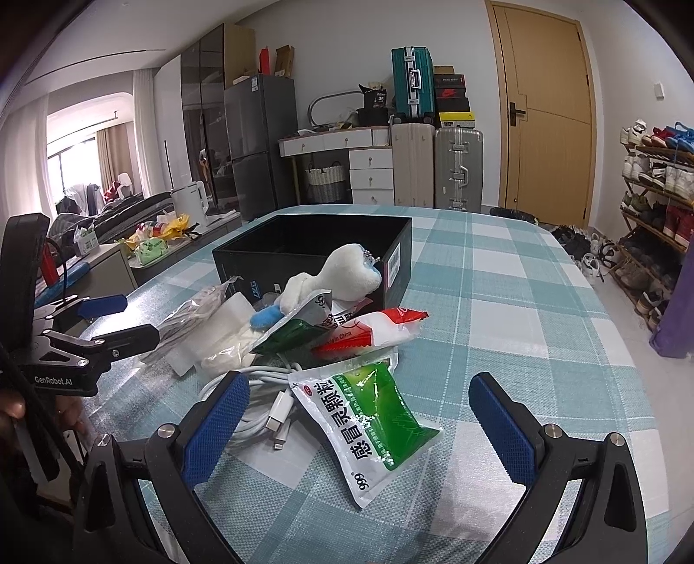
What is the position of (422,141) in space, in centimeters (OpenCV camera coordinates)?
(43.7, -111.5, 158.6)

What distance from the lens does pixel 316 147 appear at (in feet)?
6.12

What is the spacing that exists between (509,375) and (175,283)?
1.488ft

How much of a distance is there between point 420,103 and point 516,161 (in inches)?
38.23

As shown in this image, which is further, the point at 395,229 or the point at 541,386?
the point at 395,229

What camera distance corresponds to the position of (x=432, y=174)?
5.590ft

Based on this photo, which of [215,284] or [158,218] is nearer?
[215,284]

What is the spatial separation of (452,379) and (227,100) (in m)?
2.86

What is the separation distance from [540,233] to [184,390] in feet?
2.06

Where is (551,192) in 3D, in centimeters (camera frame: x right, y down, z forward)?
(168.8, -95.0, 175.3)

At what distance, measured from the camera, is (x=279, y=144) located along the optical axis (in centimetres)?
195.0

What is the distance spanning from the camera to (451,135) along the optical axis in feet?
4.85

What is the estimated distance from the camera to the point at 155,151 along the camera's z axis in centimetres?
231.5

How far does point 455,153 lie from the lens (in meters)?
1.54

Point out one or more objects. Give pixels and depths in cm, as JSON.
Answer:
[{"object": "white plush bone", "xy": [343, 273], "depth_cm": 17.2}, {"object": "green medicine sachet", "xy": [373, 417], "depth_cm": 13.3}]

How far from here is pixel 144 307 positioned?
11.70 inches

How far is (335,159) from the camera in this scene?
220.6 cm

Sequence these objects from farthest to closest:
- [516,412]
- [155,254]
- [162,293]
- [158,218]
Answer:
[158,218]
[155,254]
[162,293]
[516,412]
